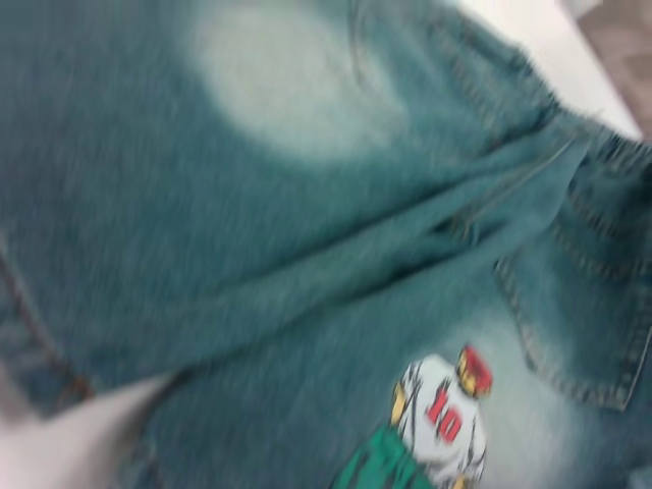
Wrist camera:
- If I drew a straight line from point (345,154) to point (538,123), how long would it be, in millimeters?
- 256 mm
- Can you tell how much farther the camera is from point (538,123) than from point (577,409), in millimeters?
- 146 mm
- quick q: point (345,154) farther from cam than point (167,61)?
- yep
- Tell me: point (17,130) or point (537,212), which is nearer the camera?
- point (17,130)
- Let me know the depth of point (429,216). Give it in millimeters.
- 305 mm
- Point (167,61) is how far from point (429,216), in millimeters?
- 140 mm
